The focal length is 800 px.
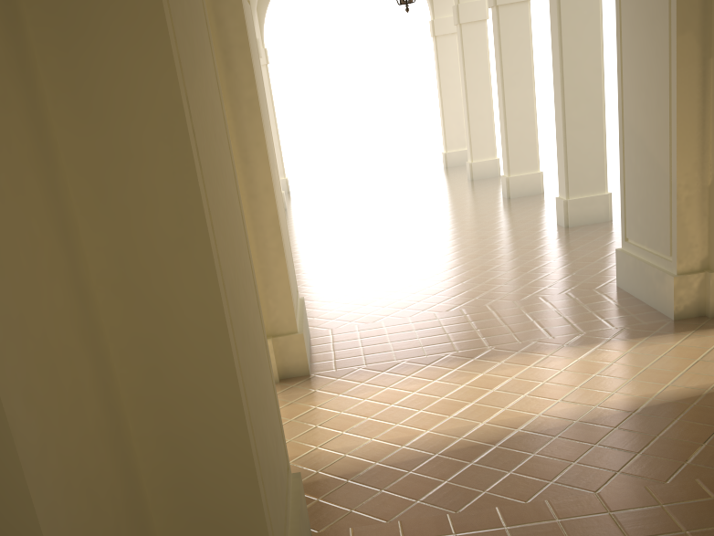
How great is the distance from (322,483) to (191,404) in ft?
8.46

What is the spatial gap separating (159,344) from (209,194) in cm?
60

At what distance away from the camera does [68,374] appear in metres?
2.45

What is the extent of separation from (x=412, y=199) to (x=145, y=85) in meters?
16.0

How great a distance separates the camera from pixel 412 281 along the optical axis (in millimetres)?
10848

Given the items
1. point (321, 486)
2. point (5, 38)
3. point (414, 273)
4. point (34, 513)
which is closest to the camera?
point (34, 513)

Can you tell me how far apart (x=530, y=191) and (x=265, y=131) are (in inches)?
401

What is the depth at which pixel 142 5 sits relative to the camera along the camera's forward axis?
2729mm

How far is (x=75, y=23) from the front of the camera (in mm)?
2727

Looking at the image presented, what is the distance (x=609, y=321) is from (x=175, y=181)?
19.9 ft

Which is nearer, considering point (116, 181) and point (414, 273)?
point (116, 181)

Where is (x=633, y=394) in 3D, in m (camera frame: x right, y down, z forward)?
(2.11, 0.97, 6.16)

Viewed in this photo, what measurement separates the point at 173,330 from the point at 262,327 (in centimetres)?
137

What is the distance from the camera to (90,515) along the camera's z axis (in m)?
2.40

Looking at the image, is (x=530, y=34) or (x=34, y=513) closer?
(x=34, y=513)

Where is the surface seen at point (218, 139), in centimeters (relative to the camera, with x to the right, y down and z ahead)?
(-62, -57, 367)

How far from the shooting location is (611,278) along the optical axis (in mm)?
9553

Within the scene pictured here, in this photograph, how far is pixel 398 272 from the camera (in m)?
11.5

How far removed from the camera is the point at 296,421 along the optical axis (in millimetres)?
6547

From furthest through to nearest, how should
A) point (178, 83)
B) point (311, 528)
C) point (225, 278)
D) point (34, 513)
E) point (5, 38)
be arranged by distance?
point (311, 528) > point (225, 278) > point (178, 83) > point (5, 38) > point (34, 513)

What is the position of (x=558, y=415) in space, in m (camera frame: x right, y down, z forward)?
(1.50, 1.10, 5.96)

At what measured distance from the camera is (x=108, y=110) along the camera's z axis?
2785mm

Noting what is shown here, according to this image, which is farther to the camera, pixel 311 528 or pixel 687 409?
pixel 687 409
